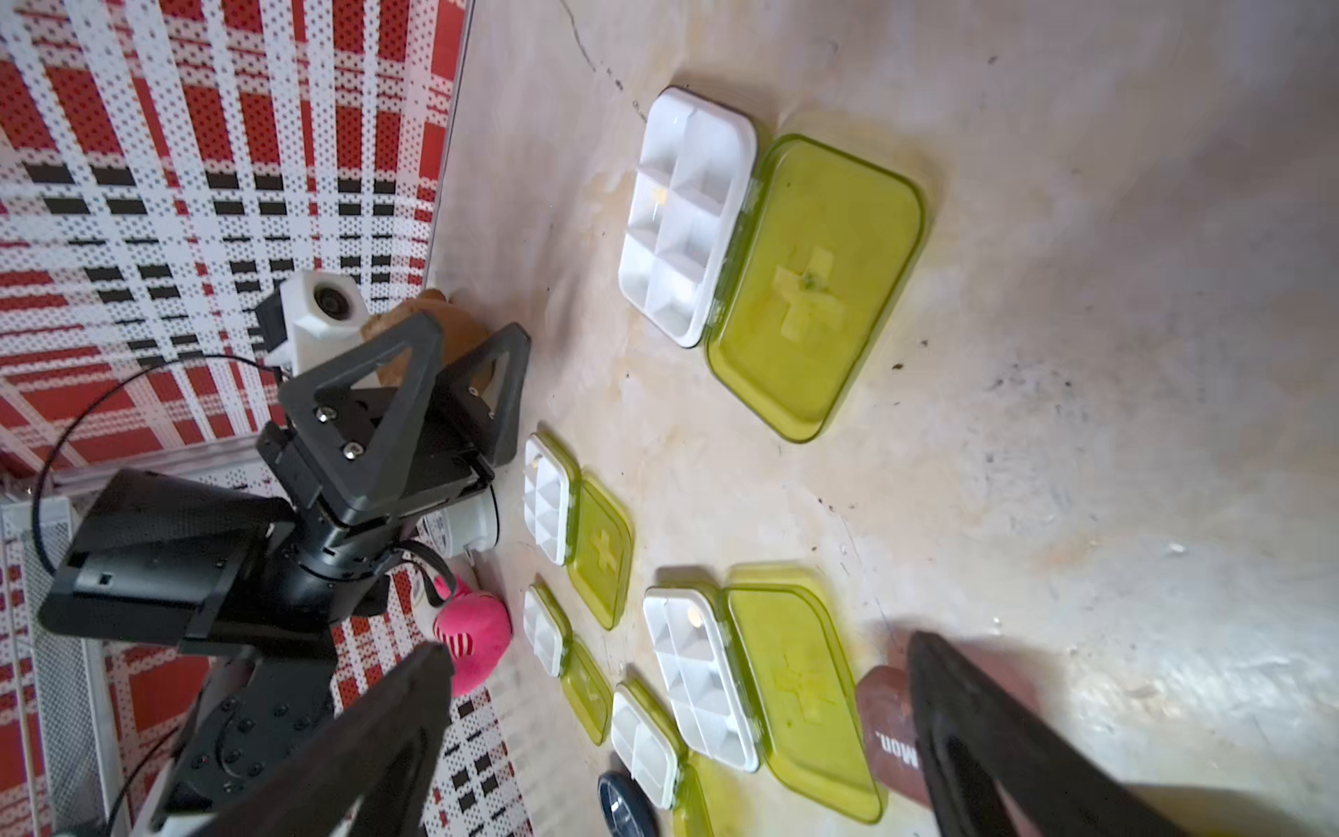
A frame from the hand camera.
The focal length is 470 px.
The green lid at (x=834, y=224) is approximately 2.7 in in width.
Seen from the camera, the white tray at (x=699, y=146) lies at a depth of 7.7 in.
